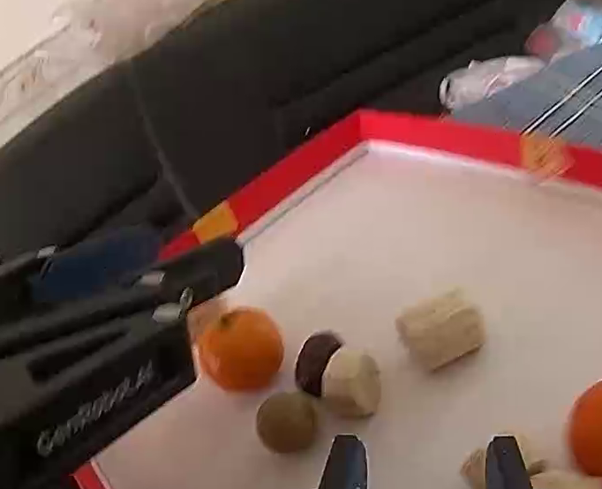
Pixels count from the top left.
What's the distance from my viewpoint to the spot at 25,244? Roughly 35.0 inches.
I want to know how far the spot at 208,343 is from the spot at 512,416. Roughly 4.7 inches.
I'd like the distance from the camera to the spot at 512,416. Roughly 6.6 inches.
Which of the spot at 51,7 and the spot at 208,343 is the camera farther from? The spot at 51,7.
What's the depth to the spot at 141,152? Roughly 35.8 inches.
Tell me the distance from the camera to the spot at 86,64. Roughly 40.2 inches.
